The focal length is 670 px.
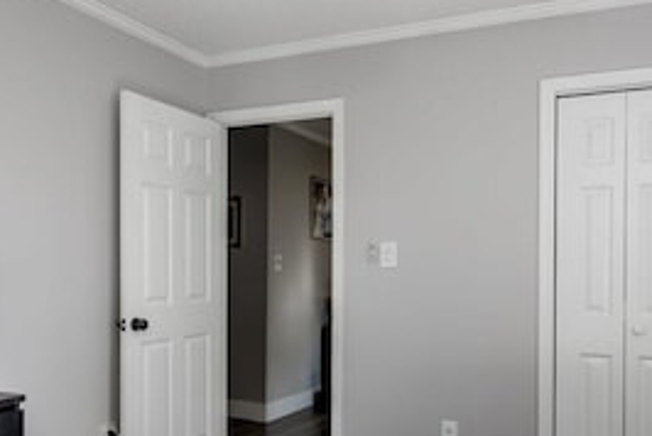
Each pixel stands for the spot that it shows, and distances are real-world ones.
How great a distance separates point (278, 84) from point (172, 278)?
48.1 inches

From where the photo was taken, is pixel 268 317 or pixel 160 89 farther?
pixel 268 317

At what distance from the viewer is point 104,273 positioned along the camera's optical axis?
130 inches

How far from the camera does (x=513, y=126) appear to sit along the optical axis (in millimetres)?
3226

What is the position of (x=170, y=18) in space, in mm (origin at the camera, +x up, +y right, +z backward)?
(968, -755, -3450)

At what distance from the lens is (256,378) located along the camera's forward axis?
522cm

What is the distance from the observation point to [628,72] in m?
3.00

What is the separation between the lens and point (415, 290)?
3386mm

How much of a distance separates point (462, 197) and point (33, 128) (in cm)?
197

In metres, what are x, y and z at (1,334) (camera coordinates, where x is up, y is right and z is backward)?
(-0.48, -1.30, -2.76)

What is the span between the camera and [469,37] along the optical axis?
336 cm

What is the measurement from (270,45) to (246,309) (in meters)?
2.27

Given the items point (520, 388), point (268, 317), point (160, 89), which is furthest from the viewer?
point (268, 317)

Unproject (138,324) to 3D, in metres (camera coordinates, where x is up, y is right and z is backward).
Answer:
(-0.52, -0.89, -3.25)

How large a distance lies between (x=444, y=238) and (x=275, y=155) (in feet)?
7.88

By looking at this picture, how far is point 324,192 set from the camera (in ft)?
20.3

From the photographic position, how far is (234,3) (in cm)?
325

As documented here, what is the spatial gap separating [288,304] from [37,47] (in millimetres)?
3068

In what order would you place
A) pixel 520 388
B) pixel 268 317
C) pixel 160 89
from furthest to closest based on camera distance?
pixel 268 317
pixel 160 89
pixel 520 388

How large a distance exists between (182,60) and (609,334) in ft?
8.76

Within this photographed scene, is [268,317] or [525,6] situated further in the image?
[268,317]

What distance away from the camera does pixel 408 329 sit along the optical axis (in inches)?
133

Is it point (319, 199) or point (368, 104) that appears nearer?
point (368, 104)
